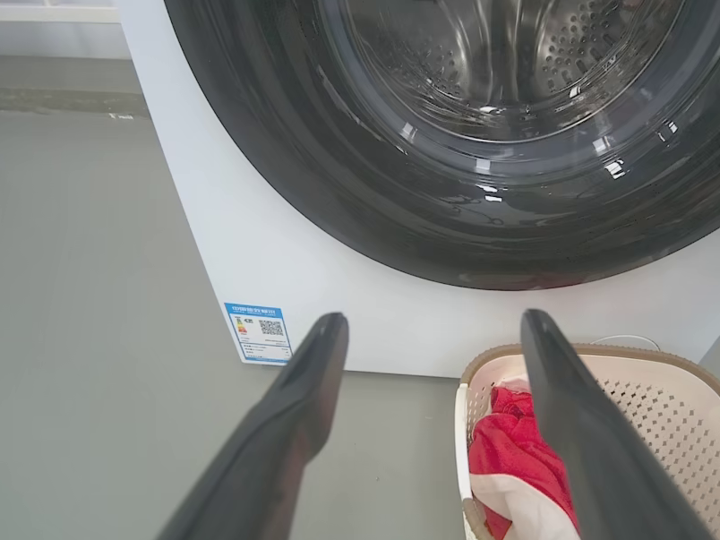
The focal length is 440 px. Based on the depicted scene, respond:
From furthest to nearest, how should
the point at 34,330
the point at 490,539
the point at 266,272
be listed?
1. the point at 34,330
2. the point at 266,272
3. the point at 490,539

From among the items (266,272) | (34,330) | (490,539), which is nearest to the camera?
(490,539)

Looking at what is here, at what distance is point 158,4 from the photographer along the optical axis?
31.2cm

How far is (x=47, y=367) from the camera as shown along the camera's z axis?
0.613 metres

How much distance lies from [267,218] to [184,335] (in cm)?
30.9

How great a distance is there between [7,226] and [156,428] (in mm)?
519

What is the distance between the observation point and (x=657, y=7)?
0.298 meters

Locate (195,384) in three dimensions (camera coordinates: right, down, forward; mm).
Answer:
(-207, 148, 592)

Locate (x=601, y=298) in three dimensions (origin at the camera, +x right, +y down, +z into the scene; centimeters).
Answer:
(25.6, 3.1, 42.9)

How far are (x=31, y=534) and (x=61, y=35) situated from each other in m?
1.142

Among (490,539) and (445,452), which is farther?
(445,452)

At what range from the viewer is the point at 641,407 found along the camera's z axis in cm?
46.3

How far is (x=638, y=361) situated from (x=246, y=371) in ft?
1.598

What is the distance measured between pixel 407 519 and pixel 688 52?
511 millimetres

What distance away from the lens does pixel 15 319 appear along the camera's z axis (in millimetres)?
673

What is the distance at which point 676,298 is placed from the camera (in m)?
0.399

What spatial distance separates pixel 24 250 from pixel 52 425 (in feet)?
1.179

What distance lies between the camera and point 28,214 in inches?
33.30

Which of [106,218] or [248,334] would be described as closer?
[248,334]

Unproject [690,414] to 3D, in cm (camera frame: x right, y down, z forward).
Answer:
(37.5, 16.5, 43.3)

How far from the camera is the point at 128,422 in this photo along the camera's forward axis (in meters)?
0.554

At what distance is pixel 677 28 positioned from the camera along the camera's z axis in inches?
11.73

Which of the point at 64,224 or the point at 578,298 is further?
the point at 64,224
